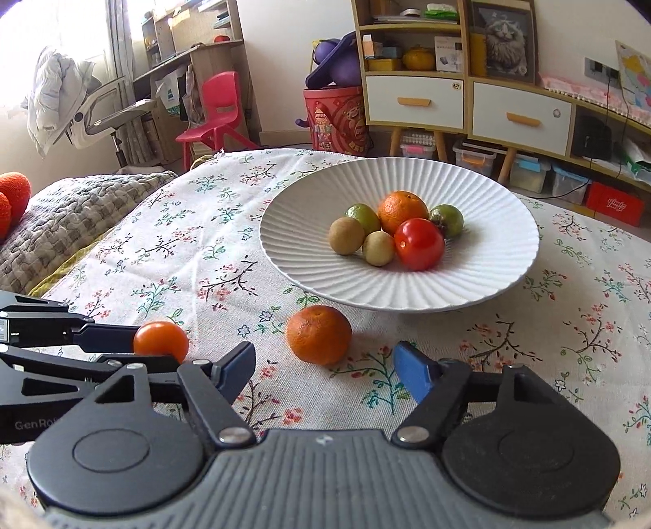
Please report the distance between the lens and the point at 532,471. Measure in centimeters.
3.7

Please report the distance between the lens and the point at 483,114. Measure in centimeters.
82.4

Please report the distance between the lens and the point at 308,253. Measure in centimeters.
21.6

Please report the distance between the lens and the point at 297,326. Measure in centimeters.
16.6

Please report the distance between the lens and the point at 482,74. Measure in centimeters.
82.5

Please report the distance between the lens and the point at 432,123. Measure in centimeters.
94.9

